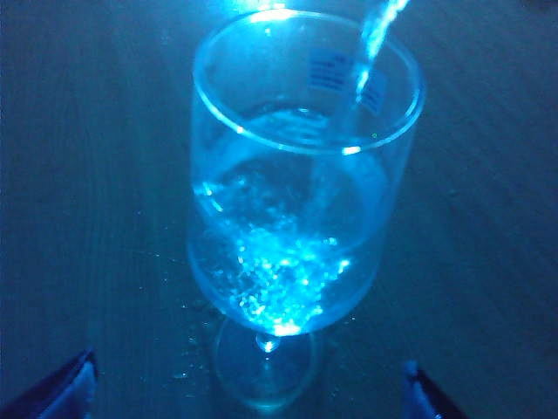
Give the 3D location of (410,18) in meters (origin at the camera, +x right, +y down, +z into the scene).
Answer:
(0.132, -0.204, 0.423)

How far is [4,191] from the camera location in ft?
0.884

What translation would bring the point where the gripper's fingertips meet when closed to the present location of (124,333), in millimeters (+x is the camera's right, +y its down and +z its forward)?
(-81, 30, 127)

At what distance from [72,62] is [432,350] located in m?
0.365

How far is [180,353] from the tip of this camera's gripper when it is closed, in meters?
0.138

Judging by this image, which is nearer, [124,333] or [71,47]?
[124,333]

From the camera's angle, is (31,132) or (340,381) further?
(31,132)

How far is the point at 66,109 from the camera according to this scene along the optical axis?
317 millimetres

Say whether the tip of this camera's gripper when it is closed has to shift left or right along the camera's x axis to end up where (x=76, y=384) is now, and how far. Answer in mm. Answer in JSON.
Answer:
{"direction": "left", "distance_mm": 37}

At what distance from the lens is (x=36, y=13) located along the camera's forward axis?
39.0 cm

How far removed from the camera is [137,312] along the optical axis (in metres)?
0.229

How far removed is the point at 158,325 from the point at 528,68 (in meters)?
0.403

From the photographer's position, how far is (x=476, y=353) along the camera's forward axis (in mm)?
226

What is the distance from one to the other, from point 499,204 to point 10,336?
0.321 m

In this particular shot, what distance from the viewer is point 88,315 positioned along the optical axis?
0.226 metres

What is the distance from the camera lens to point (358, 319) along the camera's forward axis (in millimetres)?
233

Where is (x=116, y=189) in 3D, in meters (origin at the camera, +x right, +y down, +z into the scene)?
(-0.118, -0.014, 0.276)

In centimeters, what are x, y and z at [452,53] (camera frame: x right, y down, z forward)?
(16.3, -15.4, 39.2)

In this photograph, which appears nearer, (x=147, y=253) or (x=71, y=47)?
(x=147, y=253)

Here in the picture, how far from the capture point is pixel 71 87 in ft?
1.088

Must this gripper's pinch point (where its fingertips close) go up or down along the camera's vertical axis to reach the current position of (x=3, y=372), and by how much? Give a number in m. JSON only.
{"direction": "down", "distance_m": 0.047}

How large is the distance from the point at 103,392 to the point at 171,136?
0.182 meters

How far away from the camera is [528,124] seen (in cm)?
33.9

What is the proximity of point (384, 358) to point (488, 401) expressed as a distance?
5.7cm

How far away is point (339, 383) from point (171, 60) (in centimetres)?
30.2
